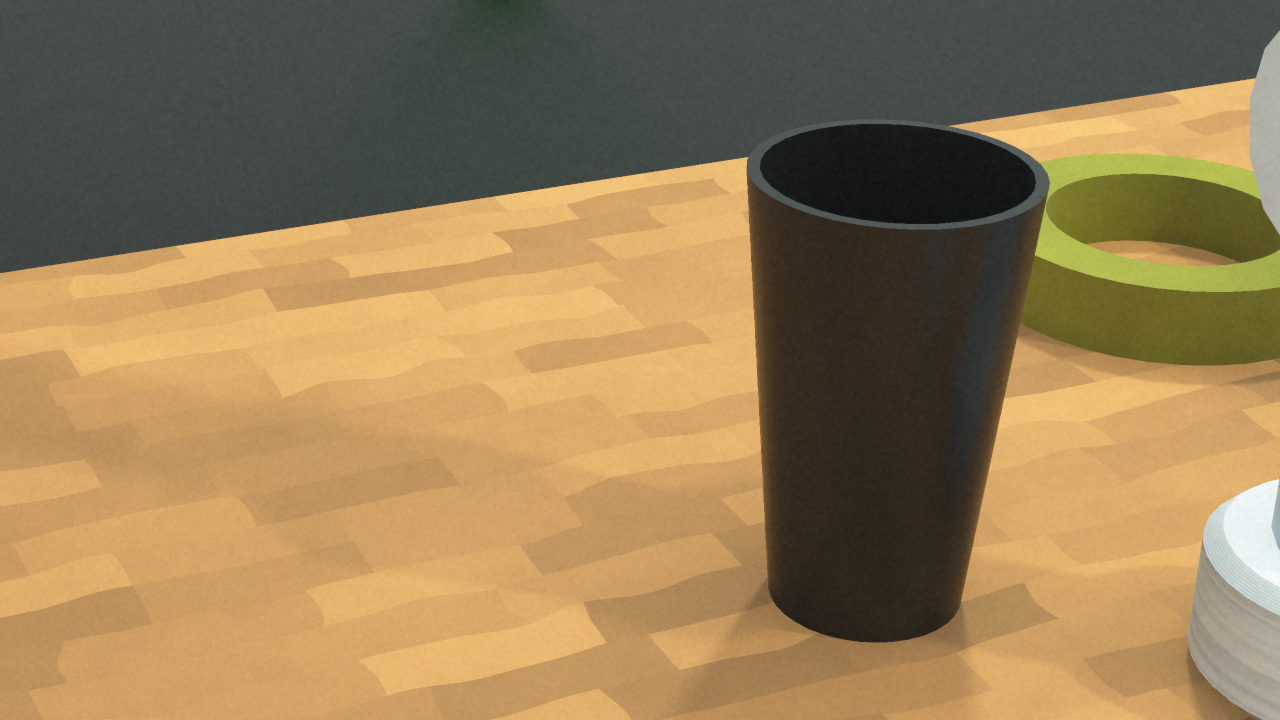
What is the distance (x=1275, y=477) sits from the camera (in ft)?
1.967

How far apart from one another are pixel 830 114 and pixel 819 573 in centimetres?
252.2

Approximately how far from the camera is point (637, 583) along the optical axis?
544 mm

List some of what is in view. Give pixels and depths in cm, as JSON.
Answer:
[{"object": "cup", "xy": [883, 360], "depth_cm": 48.2}]

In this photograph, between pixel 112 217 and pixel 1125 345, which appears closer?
pixel 1125 345

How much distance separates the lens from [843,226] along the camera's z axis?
1.538ft

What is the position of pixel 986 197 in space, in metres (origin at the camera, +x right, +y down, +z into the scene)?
(0.081, -0.038, 0.517)

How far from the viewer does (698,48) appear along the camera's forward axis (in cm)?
324.4

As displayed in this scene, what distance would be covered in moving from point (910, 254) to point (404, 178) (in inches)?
91.44

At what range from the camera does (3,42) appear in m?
3.197

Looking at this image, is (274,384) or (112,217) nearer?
(274,384)

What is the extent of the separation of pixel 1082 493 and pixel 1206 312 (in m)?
0.094

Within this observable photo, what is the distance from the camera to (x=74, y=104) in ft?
9.742

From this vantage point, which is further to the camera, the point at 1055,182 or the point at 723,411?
the point at 1055,182

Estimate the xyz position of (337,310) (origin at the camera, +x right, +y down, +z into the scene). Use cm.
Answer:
(-9.3, -1.5, 68.2)

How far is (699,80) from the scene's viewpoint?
3.115m

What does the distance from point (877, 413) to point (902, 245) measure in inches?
1.66

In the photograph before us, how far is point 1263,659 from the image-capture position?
486mm
